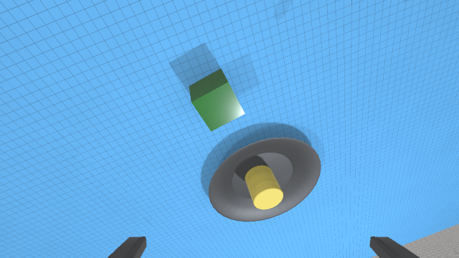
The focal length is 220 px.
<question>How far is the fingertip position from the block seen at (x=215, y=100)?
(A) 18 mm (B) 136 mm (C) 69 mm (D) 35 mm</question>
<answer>(B) 136 mm</answer>
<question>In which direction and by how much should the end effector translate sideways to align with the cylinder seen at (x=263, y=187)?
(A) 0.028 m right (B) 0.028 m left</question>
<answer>(A) 0.028 m right</answer>
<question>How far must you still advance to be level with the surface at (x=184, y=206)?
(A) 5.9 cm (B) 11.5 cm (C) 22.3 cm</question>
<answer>(C) 22.3 cm</answer>
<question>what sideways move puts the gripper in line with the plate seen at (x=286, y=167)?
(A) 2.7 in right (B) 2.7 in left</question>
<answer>(A) 2.7 in right</answer>
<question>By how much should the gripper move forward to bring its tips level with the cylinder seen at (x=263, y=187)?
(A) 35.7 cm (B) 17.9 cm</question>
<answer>(B) 17.9 cm</answer>
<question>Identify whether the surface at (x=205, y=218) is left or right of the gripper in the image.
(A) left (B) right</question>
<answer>(A) left</answer>
